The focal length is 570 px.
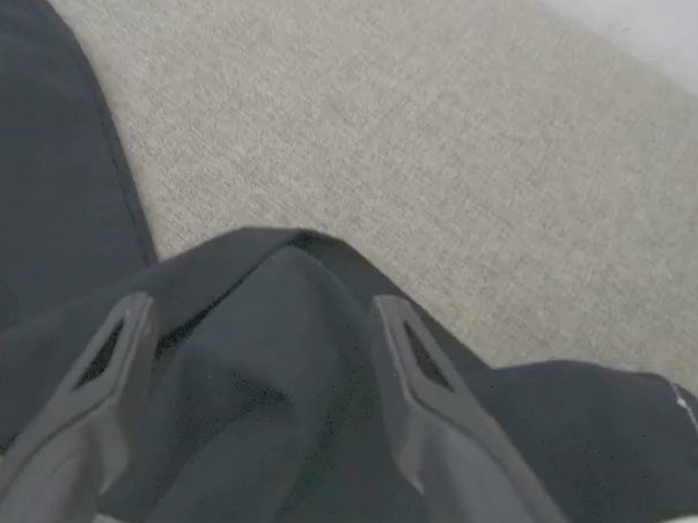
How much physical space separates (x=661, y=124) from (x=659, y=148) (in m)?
0.018

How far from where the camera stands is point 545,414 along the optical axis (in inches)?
6.68

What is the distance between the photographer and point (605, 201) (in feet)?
0.824

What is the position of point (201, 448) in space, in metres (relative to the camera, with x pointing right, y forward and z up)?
(-0.038, 0.145, -0.048)

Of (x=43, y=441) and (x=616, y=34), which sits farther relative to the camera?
(x=616, y=34)

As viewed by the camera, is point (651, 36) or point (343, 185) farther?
point (651, 36)

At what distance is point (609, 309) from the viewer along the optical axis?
0.229 metres

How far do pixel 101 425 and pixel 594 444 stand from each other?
0.134 meters

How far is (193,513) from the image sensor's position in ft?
0.440

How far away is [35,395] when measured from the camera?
0.495ft

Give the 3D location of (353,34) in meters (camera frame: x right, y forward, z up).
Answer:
(0.002, 0.255, 0.101)

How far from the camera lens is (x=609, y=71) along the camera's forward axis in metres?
0.298

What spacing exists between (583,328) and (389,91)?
0.390ft

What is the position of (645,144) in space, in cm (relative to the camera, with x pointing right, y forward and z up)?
(13.2, 27.7, 5.3)

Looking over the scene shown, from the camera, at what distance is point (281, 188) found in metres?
0.211

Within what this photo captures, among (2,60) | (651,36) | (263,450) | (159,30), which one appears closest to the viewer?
(263,450)

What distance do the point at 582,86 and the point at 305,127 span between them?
0.469 feet

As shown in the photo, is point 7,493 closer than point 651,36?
Yes

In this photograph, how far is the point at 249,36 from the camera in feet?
0.777

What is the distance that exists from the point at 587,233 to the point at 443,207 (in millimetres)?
60

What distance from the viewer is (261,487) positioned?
0.453 feet

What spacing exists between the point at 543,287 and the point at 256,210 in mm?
110

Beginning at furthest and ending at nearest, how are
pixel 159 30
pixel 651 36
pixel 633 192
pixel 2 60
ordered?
pixel 651 36, pixel 633 192, pixel 159 30, pixel 2 60
